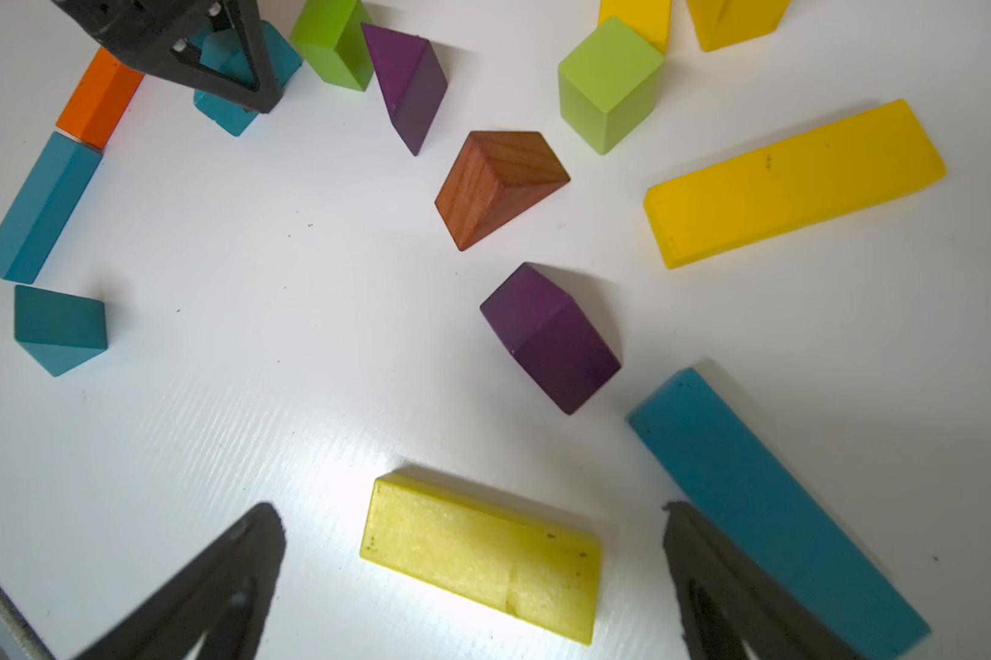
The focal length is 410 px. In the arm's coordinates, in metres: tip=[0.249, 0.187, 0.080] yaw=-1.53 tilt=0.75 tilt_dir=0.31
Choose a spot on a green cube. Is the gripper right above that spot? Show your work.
Green cube: at (606, 83)
Spot straight below the gripper: (511, 478)
Error right in the picture ≈ 0.045 m
Error up in the picture ≈ 0.141 m
Picture right, in the arm's axes = (cos(yaw), sin(yaw)) = (cos(-1.53), sin(-1.53)) = (0.041, -0.999)
Picture up, in the arm's axes = (-sin(yaw), cos(yaw)) = (0.999, 0.041)
Move = error right × picture right + error up × picture up = 0.045 × (0.041, -0.999) + 0.141 × (0.999, 0.041) = (0.143, -0.039) m
New position = tip + move = (0.249, 0.187) + (0.143, -0.039) = (0.392, 0.148) m
Distance to move = √(0.143² + (-0.039)²) = 0.148 m
Lined up (within 0.02 m)? 0.148 ≥ 0.02, so no
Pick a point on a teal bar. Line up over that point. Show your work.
Teal bar: at (773, 506)
Spot straight below the gripper: (511, 478)
Error right in the picture ≈ 0.088 m
Error up in the picture ≈ -0.003 m
Picture right, in the arm's axes = (cos(yaw), sin(yaw)) = (cos(-1.53), sin(-1.53)) = (0.041, -0.999)
Picture up, in the arm's axes = (-sin(yaw), cos(yaw)) = (0.999, 0.041)
Move = error right × picture right + error up × picture up = 0.088 × (0.041, -0.999) + (-0.003) × (0.999, 0.041) = (0.001, -0.088) m
New position = tip + move = (0.249, 0.187) + (0.001, -0.088) = (0.250, 0.099) m
Distance to move = √(0.001² + (-0.088)²) = 0.088 m
Lined up to begin with (within 0.02 m)? 0.088 ≥ 0.02, so no
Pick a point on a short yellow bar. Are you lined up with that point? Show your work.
Short yellow bar: at (481, 560)
Spot straight below the gripper: (511, 478)
Error right in the picture ≈ -0.009 m
Error up in the picture ≈ -0.025 m
Picture right, in the arm's axes = (cos(yaw), sin(yaw)) = (cos(-1.53), sin(-1.53)) = (0.041, -0.999)
Picture up, in the arm's axes = (-sin(yaw), cos(yaw)) = (0.999, 0.041)
Move = error right × picture right + error up × picture up = -0.009 × (0.041, -0.999) + (-0.025) × (0.999, 0.041) = (-0.025, 0.008) m
New position = tip + move = (0.249, 0.187) + (-0.025, 0.008) = (0.224, 0.195) m
Distance to move = √((-0.025)² + 0.008²) = 0.026 m
Lined up (within 0.02 m)? 0.026 ≥ 0.02, so no
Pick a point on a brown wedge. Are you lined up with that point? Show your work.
Brown wedge: at (498, 188)
Spot straight below the gripper: (511, 478)
Error right in the picture ≈ 0.001 m
Error up in the picture ≈ 0.105 m
Picture right, in the arm's axes = (cos(yaw), sin(yaw)) = (cos(-1.53), sin(-1.53)) = (0.041, -0.999)
Picture up, in the arm's axes = (-sin(yaw), cos(yaw)) = (0.999, 0.041)
Move = error right × picture right + error up × picture up = 0.001 × (0.041, -0.999) + 0.105 × (0.999, 0.041) = (0.105, 0.003) m
New position = tip + move = (0.249, 0.187) + (0.105, 0.003) = (0.354, 0.190) m
Distance to move = √(0.105² + 0.003²) = 0.105 m
Lined up (within 0.02 m)? 0.105 ≥ 0.02, so no
